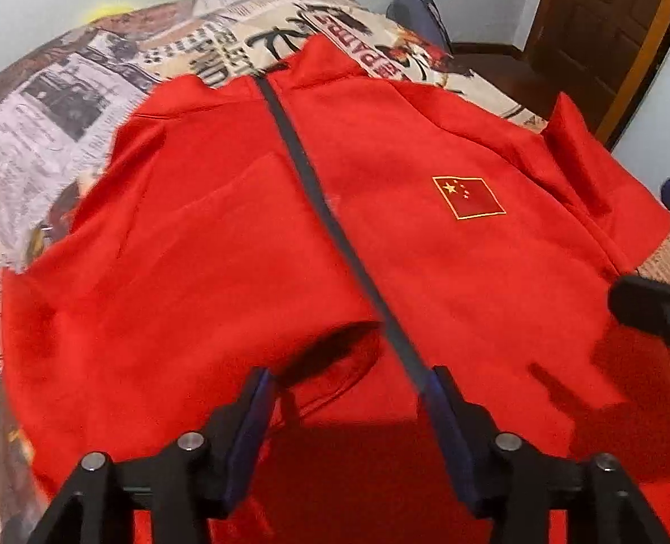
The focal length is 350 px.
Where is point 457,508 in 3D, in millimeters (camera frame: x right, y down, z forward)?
(53, 104, 120)

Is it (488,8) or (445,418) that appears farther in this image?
(488,8)

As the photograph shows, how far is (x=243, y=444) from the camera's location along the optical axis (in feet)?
0.264

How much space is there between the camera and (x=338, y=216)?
0.669 ft

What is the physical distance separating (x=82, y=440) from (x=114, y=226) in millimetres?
170

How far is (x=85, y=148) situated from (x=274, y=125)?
28.3 centimetres

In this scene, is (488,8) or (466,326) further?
(488,8)

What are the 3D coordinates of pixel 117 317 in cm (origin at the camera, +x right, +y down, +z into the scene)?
(-14.1, 2.8, 19.2)

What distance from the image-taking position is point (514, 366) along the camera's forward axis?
0.527 ft

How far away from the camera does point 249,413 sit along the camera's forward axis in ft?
0.297

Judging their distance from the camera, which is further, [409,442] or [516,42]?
[516,42]

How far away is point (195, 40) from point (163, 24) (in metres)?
0.116

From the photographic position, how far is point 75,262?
0.778 ft

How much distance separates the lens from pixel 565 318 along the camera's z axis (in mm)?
180

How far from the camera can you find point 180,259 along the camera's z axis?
0.643 feet

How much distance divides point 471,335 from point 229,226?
14.9cm

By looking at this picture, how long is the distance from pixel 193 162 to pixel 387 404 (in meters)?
0.211

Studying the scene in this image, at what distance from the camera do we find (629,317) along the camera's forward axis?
0.080 metres

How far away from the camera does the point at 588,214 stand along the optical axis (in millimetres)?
237

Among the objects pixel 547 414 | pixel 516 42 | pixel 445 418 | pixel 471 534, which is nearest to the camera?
pixel 445 418

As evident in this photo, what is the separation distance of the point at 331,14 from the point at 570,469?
0.564 metres

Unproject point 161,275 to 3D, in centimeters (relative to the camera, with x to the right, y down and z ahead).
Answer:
(-10.7, 0.1, 19.5)

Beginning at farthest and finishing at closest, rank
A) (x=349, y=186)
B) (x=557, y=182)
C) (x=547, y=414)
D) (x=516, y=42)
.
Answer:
(x=516, y=42) > (x=557, y=182) > (x=349, y=186) > (x=547, y=414)
